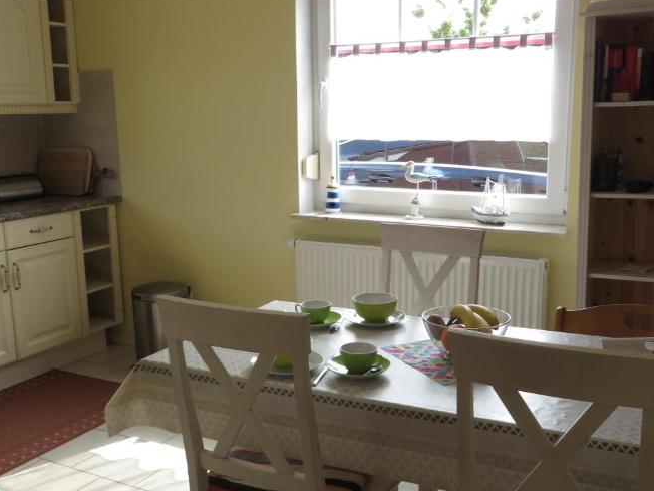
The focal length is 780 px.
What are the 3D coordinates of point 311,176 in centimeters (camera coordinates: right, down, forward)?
(-8, -34, 389)

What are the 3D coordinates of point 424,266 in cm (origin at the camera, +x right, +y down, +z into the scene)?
(45, 10, 360)

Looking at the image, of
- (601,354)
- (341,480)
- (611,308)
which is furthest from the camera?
(611,308)

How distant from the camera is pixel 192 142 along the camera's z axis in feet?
13.6

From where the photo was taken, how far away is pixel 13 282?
3.82m

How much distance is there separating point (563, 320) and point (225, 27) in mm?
2439

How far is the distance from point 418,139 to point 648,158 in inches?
42.2

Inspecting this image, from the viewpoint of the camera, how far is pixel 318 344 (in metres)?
2.13

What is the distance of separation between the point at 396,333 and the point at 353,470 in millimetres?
501

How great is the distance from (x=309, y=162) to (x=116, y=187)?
4.10ft

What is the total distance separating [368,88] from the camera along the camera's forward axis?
378 cm

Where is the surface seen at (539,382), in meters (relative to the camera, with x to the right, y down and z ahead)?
(0.37, 0.24, 1.34)

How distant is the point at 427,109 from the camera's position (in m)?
3.65

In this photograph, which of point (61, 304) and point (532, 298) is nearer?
point (532, 298)

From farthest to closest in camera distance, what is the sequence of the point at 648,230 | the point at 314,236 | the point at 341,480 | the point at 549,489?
the point at 314,236, the point at 648,230, the point at 341,480, the point at 549,489

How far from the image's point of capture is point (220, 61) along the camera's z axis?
3.98 metres

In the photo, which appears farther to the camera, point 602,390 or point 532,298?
point 532,298

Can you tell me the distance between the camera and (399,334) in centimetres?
221

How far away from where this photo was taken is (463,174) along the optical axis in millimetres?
3654

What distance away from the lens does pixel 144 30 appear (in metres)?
4.17

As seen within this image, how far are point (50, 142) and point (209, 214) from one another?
47.8 inches

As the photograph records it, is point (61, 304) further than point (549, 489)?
Yes

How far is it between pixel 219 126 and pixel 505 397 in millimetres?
2922
